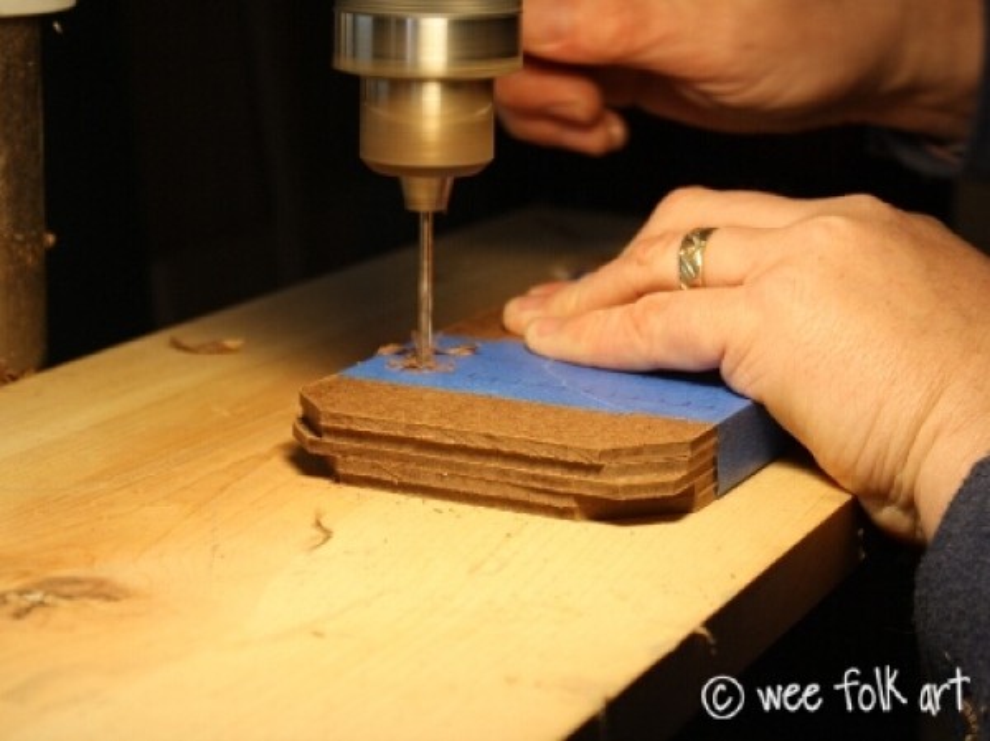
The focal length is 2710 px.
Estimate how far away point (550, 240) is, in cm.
108.8
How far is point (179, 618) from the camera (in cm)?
69.4
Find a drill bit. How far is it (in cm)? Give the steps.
Location: (424, 292)
Endpoints: (424, 368), (426, 212)
Apparent size = sqrt((426 - 424)^2 + (368 - 212)^2) = 156 px
Real size ≈ 4.8 cm
Distance = focal length * real size / apparent size = 2710 * 4.8 / 156 = 83.4 cm
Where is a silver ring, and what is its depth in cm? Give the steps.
Location: (693, 258)
Endpoints: (685, 289), (702, 226)
Apparent size = sqrt((702 - 685)^2 + (289 - 226)^2) = 65 px
Real size ≈ 2.0 cm
Distance = focal length * real size / apparent size = 2710 * 2.0 / 65 = 83.4 cm
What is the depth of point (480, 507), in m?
0.764
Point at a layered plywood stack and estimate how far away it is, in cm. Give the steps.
Location: (533, 431)
Endpoints: (302, 415), (774, 451)
Apparent size = sqrt((774 - 302)^2 + (451 - 415)^2) = 473 px
Real size ≈ 13.5 cm
Distance = focal length * real size / apparent size = 2710 * 13.5 / 473 = 77.3 cm
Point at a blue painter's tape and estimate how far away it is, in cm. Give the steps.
Location: (599, 393)
Endpoints: (345, 370), (781, 436)
Apparent size = sqrt((781 - 345)^2 + (436 - 370)^2) = 441 px
Real size ≈ 13.1 cm
Distance = focal length * real size / apparent size = 2710 * 13.1 / 441 = 80.5 cm
